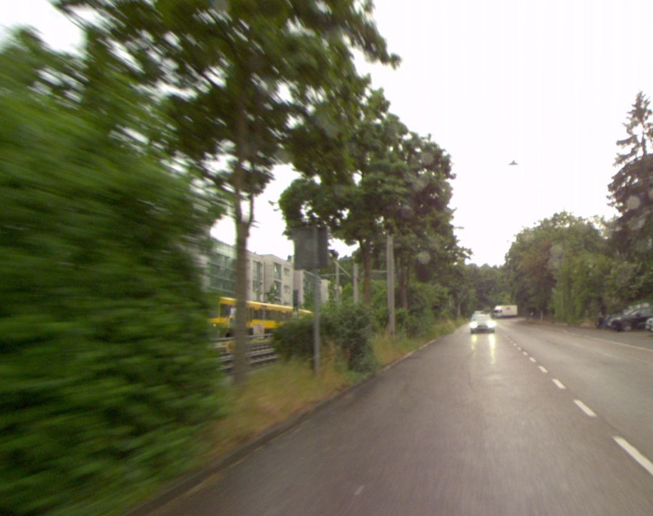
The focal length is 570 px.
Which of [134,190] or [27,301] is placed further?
[134,190]

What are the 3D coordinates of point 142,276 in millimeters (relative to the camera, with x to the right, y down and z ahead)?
(-1463, 188, 5573)

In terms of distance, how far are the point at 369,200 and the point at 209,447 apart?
11673mm

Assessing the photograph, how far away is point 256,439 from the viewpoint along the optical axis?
7.48 meters

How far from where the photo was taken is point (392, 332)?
75.8ft

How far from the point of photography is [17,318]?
173 inches

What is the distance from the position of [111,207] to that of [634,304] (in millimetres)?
41161

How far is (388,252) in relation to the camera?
30.2 m

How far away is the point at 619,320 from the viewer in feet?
109

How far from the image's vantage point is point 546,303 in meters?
71.2

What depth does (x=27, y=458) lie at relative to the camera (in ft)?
14.0

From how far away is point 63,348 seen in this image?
452 centimetres

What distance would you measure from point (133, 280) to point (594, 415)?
21.7 feet

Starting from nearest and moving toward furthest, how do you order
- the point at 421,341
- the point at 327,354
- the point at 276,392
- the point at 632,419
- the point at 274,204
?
the point at 632,419, the point at 276,392, the point at 327,354, the point at 274,204, the point at 421,341

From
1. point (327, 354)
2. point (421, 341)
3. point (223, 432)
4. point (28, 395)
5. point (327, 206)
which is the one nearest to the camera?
point (28, 395)

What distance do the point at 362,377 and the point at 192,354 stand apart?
7737mm

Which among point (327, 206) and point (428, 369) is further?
point (327, 206)

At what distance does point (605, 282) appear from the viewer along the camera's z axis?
40.8 meters

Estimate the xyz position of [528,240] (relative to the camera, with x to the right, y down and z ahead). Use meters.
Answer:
(27.06, -2.70, 72.26)

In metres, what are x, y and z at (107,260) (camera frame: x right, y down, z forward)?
(-1.66, 0.05, 5.35)

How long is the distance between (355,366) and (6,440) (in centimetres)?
966

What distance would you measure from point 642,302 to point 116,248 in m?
41.0
